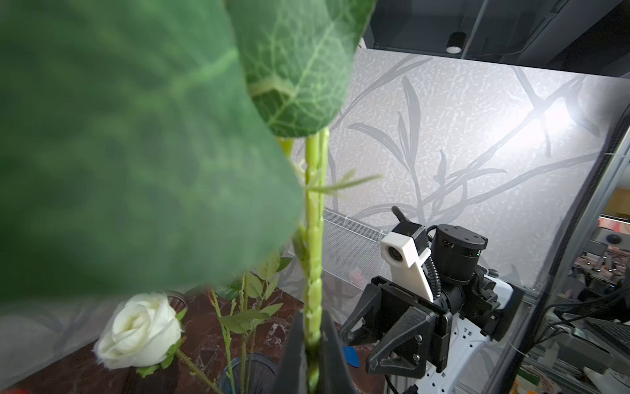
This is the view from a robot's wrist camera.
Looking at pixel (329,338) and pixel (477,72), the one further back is pixel (477,72).
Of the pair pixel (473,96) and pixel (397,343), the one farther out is pixel (473,96).
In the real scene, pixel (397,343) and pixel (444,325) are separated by 6.0 cm, point to point.
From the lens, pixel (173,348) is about 18.7 cm away.
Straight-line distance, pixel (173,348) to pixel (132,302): 5.0 cm.
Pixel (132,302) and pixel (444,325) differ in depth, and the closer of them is pixel (132,302).
